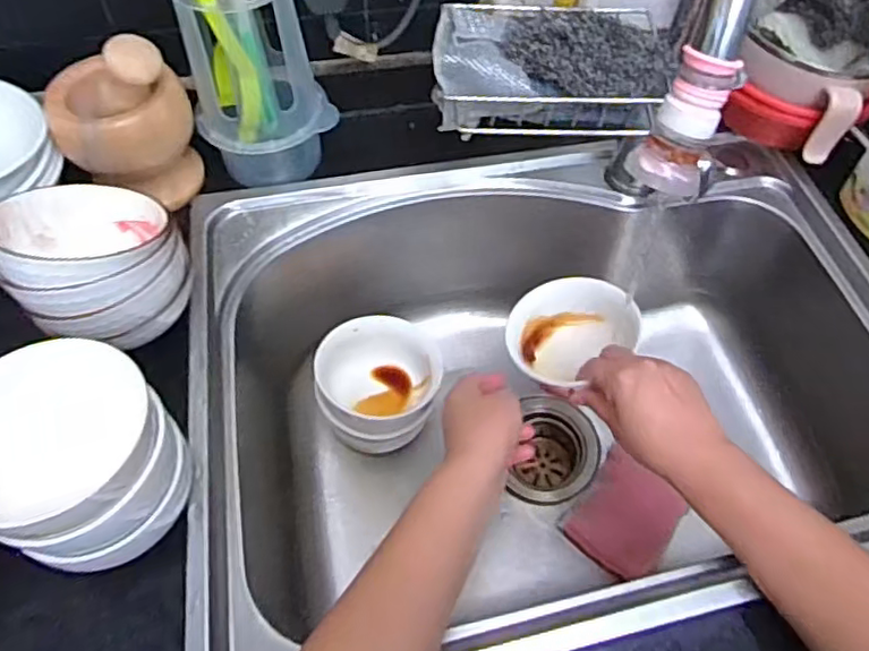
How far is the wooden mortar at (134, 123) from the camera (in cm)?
57.5
